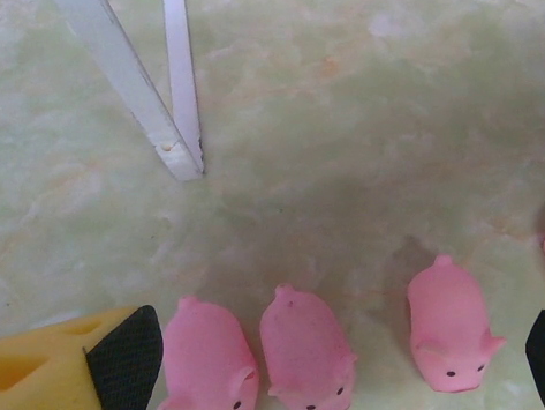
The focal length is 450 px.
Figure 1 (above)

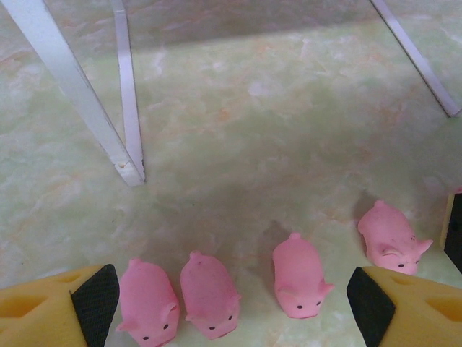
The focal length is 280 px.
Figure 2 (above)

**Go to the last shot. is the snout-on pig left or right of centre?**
Right.

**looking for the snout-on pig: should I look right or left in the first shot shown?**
Right.

